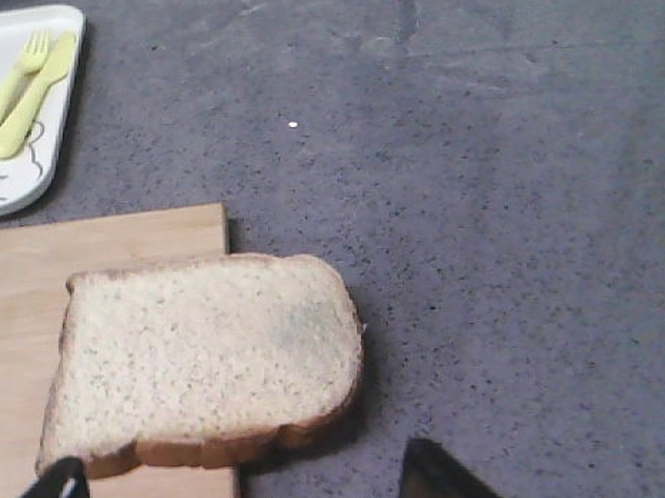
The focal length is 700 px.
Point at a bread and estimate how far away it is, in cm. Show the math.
Position in the image: (204, 361)
Edge pixels: (56, 375), (362, 349)
Apparent size = √((362 − 56)² + (375 − 349)²) = 307 px
True size ≈ 13.5 cm
Distance = focal length × true size / apparent size = 700 × 13.5 / 307 = 30.8 cm
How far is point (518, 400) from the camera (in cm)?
30.9
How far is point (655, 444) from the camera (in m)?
0.29
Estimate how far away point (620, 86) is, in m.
0.45
